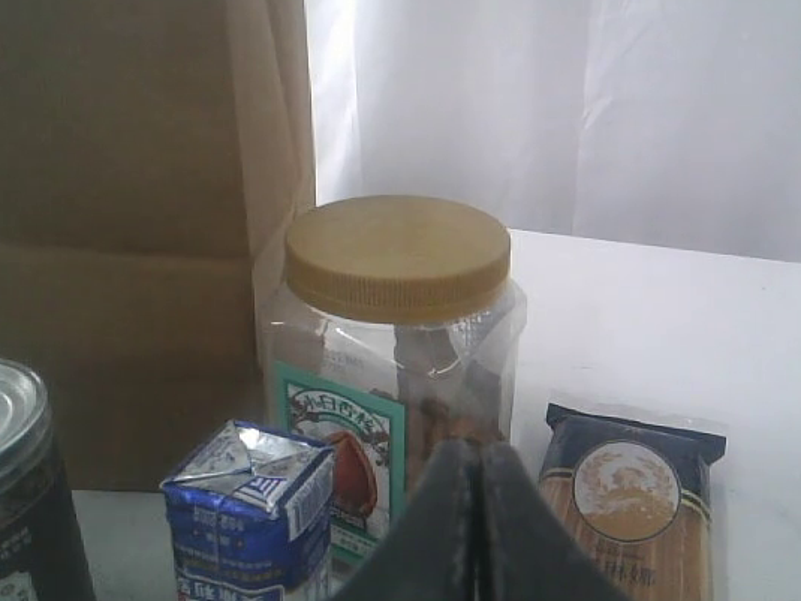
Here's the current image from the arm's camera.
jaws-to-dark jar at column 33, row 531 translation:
0.14 meters to the left, then 0.08 meters down, then 0.11 meters forward
